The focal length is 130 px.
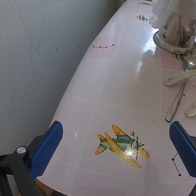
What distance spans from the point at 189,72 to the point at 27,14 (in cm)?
47.8

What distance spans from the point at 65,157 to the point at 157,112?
0.477 feet

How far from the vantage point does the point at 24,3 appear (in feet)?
0.963

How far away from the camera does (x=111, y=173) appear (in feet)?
0.472

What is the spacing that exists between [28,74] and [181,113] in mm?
464

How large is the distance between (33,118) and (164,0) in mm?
563

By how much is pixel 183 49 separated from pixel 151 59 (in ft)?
0.283

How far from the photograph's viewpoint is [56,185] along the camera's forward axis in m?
0.140

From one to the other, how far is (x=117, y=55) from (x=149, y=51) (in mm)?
74

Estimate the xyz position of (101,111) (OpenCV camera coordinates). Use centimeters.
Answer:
(0.5, 2.0, 19.6)

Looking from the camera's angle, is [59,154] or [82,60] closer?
[59,154]

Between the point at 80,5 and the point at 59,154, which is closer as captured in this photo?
the point at 59,154

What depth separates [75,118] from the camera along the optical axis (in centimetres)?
19.6

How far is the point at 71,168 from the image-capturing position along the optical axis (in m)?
0.153

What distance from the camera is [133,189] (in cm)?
12.8

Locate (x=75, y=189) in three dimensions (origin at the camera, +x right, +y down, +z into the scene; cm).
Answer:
(-3.2, 11.6, 13.6)

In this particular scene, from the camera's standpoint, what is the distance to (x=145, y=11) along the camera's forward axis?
1.326 feet

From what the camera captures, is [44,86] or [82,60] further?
[44,86]

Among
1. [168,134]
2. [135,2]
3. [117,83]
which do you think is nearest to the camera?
[168,134]

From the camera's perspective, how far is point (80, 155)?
16.2cm

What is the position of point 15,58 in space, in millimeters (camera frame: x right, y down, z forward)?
(-268, -117, 351)

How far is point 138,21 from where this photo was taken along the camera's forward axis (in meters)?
0.355

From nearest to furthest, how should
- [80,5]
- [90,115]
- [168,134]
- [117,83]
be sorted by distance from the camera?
[168,134] < [90,115] < [117,83] < [80,5]
